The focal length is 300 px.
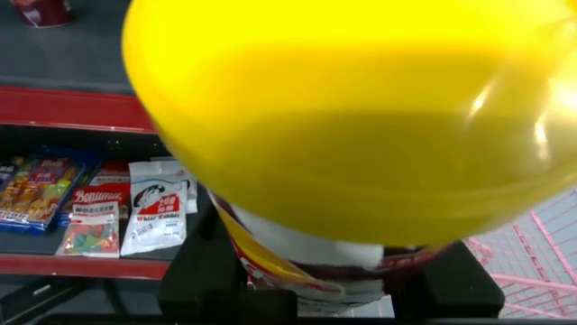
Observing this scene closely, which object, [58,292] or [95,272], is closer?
[95,272]

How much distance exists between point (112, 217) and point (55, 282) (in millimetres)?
489

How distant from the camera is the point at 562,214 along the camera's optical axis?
2.204 feet

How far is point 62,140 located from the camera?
75.9cm

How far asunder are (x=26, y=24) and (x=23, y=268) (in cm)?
49.0

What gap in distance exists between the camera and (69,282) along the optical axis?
36.11 inches

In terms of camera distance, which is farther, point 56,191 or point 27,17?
point 56,191

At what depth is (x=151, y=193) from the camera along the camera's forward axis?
0.67 meters

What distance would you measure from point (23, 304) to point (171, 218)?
0.63 metres

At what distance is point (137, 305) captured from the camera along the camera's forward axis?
0.93 meters

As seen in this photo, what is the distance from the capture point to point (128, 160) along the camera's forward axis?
79.0 centimetres

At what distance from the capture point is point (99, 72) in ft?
1.11

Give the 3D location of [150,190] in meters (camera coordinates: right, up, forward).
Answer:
(-0.310, -0.061, 0.673)

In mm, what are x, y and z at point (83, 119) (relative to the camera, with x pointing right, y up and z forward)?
(-221, 48, 322)

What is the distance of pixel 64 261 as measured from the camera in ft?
2.01

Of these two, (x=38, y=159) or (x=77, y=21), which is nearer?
(x=77, y=21)

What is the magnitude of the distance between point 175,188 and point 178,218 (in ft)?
0.24
